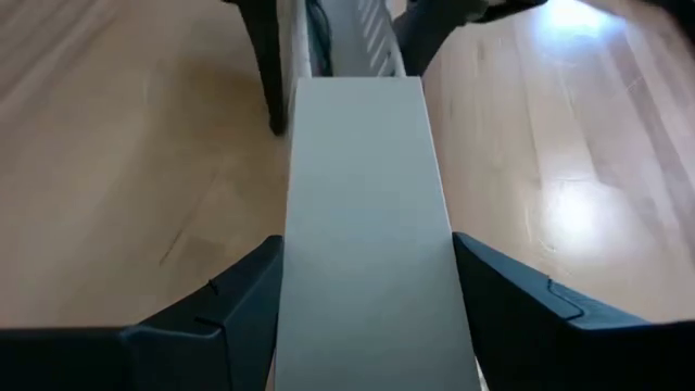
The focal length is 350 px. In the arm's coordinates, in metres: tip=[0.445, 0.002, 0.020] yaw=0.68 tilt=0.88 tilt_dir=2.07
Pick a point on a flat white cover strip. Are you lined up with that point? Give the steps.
Flat white cover strip: pixel (364, 217)
Going straight down, the gripper lands at: (381, 256)
Offset right in the image ≈ -0.007 m
Offset up in the image ≈ 0.008 m
Image right, in the arm's axes = (cos(yaw), sin(yaw)) = (cos(0.68), sin(0.68)) = (0.778, 0.629)
Image up, in the arm's axes = (-sin(yaw), cos(yaw)) = (-0.629, 0.778)
Move = offset right × image right + offset up × image up = -0.007 × (0.778, 0.629) + 0.008 × (-0.629, 0.778) = (-0.010, 0.002) m
New position = tip + move = (0.445, 0.002) + (-0.010, 0.002) = (0.435, 0.004) m
Distance to move = √((-0.010)² + 0.002²) = 0.010 m
Lined up (within 0.02 m)? 0.010 < 0.02, so yes
